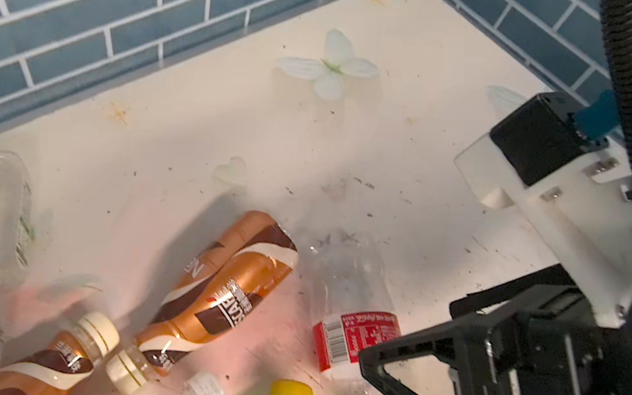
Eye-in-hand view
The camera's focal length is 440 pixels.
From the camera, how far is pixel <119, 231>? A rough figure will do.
14 inches
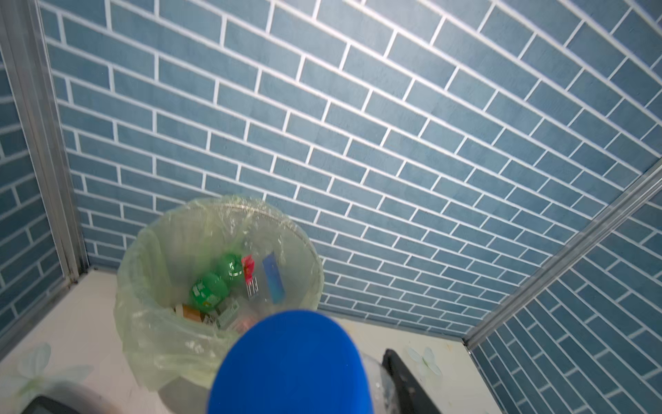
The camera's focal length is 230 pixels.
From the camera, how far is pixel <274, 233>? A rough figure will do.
18 inches
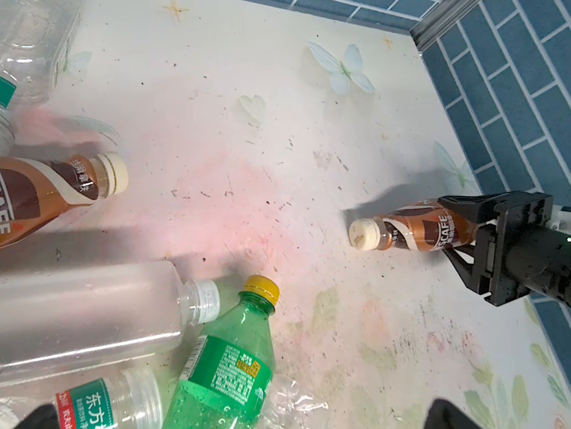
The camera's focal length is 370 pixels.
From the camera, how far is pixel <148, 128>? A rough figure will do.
13 inches
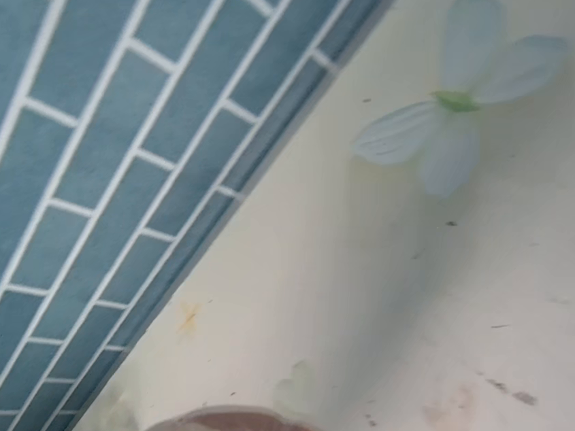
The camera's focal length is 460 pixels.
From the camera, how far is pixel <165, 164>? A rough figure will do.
15 inches
